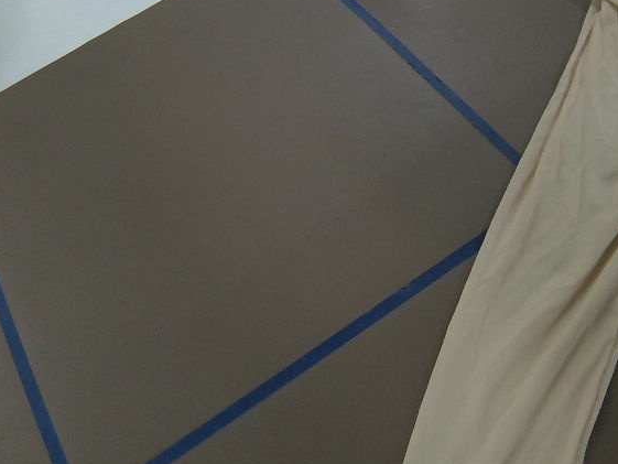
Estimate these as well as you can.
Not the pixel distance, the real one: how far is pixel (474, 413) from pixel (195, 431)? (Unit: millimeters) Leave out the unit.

186

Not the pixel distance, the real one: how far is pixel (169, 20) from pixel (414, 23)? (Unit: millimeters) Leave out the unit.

246

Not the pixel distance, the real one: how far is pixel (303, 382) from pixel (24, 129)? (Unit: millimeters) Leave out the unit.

361

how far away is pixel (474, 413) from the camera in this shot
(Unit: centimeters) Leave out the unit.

32.7

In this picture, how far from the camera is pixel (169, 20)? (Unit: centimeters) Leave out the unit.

52.2

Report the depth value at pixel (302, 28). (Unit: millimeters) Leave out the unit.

491

